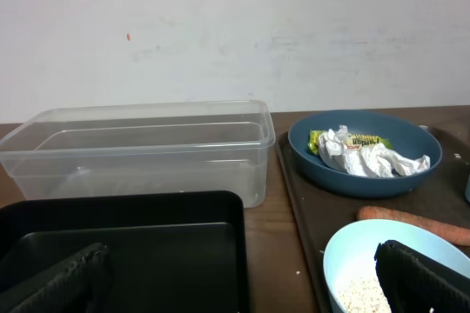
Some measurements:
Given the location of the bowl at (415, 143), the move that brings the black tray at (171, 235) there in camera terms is 334 mm right, 110 mm up and 90 mm forward.
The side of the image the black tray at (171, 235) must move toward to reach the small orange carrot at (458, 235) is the right.
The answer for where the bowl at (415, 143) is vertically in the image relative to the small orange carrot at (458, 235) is up.
